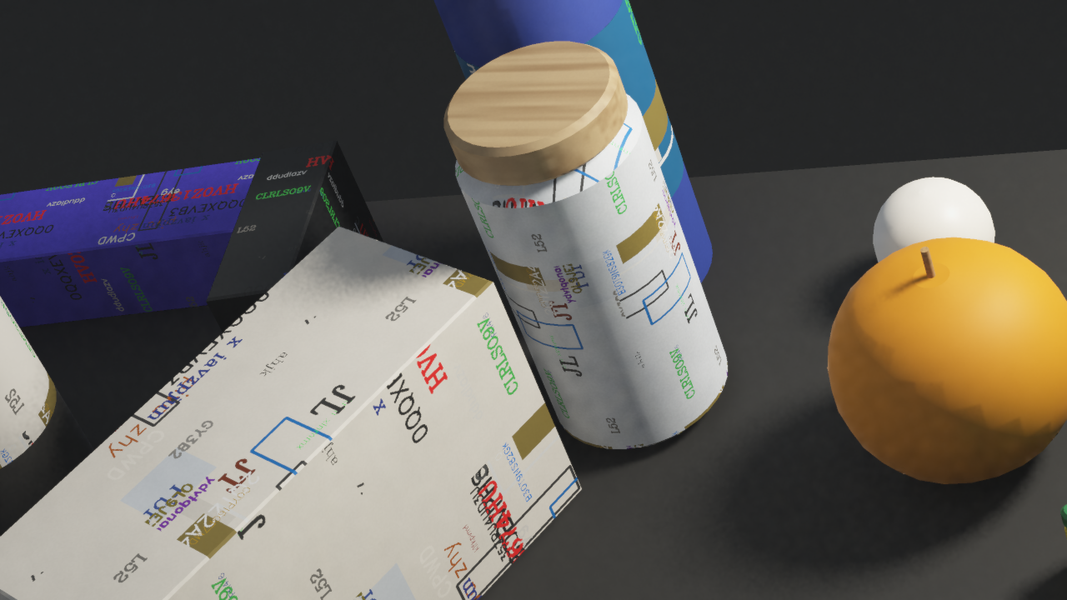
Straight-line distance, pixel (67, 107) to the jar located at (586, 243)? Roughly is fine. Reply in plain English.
Taking depth into account, pixel (67, 107) and the jar located at (586, 243) are 1809 mm apart.
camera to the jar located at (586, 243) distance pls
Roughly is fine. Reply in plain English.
From the viewpoint of this photo, the jar located at (586, 243) is 677 mm away.
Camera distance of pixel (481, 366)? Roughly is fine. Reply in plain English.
Seen from the camera, pixel (481, 366) lies at a depth of 681 mm.
